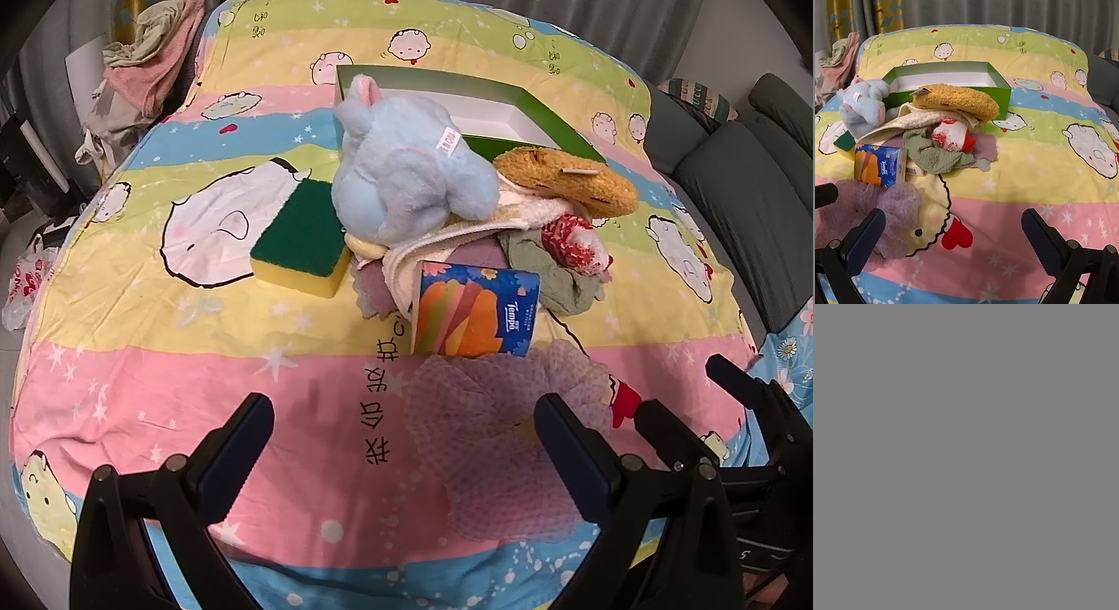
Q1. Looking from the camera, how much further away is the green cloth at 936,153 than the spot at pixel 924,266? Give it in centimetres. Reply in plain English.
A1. 7.4 cm.

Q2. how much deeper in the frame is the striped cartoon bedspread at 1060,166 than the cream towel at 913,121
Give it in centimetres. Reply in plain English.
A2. 3.5 cm, approximately.

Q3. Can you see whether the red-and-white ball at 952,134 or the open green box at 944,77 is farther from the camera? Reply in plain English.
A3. The open green box is further away.

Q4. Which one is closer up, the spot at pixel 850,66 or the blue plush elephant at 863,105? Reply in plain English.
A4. The blue plush elephant at 863,105, by the look of it.

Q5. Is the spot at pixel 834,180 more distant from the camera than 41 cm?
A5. no

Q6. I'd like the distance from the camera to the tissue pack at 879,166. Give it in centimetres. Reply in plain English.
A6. 17.5 cm or so.

